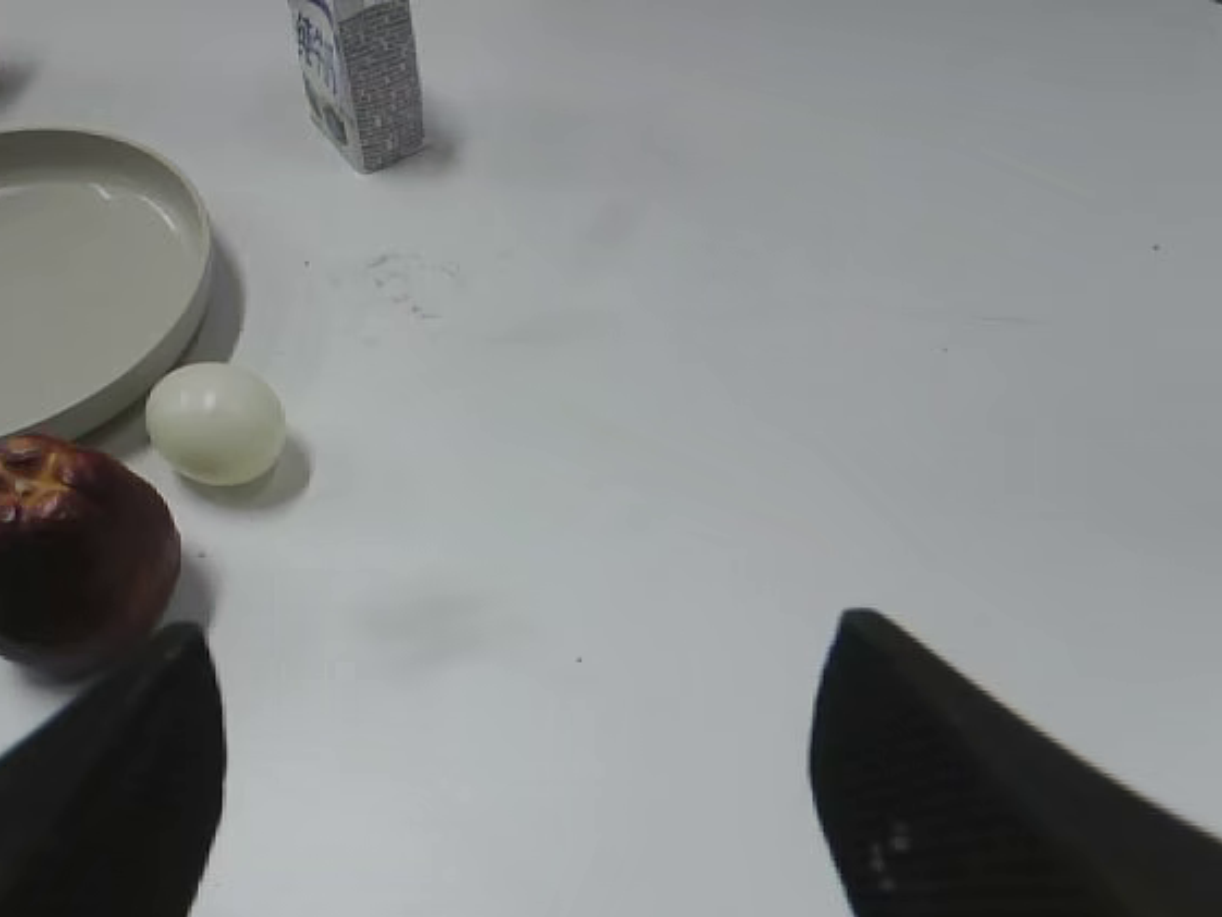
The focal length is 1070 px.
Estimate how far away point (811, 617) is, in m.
0.35
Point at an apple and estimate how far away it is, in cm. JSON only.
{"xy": [62, 549], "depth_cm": 31.1}
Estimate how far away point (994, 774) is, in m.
0.09
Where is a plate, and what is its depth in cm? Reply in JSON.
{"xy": [162, 325], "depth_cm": 45.0}
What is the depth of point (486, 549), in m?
0.38
